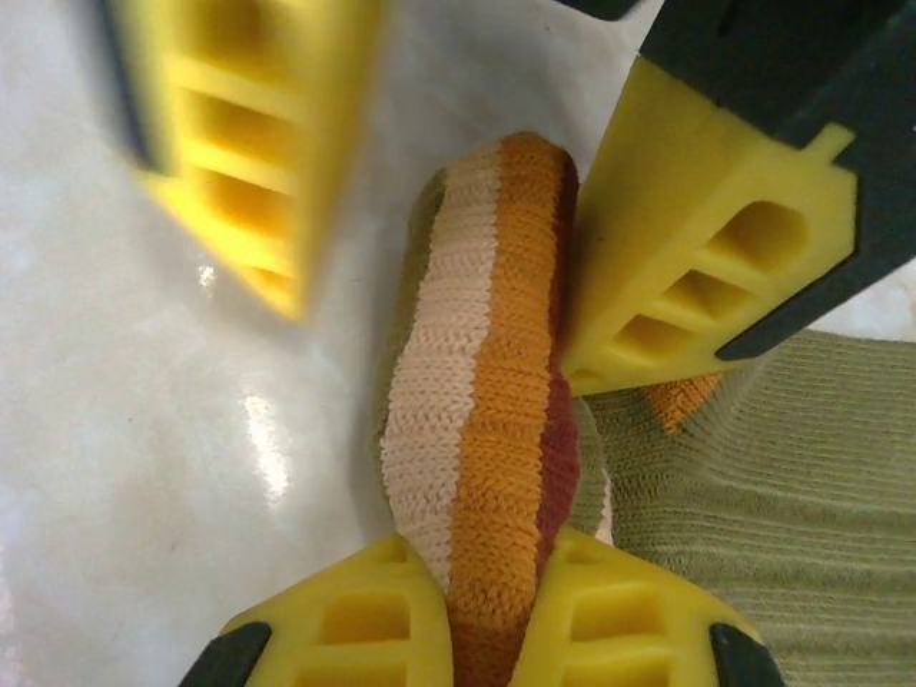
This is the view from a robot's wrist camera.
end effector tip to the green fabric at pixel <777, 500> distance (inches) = 3
